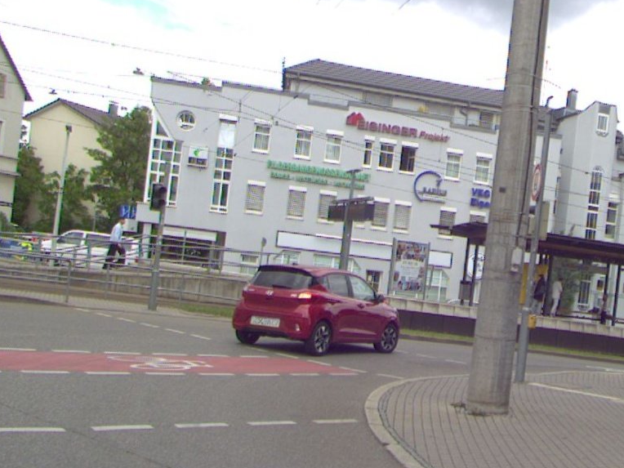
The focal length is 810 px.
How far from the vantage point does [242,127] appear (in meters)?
45.6

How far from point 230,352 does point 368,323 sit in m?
3.08

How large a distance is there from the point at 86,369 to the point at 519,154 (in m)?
5.53

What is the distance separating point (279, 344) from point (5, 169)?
4143 cm

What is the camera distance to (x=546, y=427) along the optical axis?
328 inches

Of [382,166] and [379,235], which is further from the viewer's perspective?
[382,166]

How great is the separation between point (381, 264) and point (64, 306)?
29.7 m

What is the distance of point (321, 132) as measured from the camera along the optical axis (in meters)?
45.7

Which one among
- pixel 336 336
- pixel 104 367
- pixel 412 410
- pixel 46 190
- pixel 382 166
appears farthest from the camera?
pixel 46 190

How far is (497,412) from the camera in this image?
8849 millimetres

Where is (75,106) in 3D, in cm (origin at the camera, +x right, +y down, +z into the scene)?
(-1727, -904, 6456)

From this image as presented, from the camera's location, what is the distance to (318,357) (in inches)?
538

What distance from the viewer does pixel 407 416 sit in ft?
27.8

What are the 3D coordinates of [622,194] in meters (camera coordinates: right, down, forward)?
(19.96, -2.50, 49.73)

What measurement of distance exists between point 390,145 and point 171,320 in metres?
30.2

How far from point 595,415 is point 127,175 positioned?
175ft

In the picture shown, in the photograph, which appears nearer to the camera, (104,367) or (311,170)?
(104,367)

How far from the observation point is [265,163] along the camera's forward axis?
45.6m

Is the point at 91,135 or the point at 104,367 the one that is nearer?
the point at 104,367

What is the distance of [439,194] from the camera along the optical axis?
45.8 metres

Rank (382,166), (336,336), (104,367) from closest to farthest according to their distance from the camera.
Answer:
(104,367) < (336,336) < (382,166)

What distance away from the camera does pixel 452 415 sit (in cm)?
868

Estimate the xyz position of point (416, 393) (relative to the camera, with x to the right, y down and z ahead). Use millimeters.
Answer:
(1329, 1941, 10074)
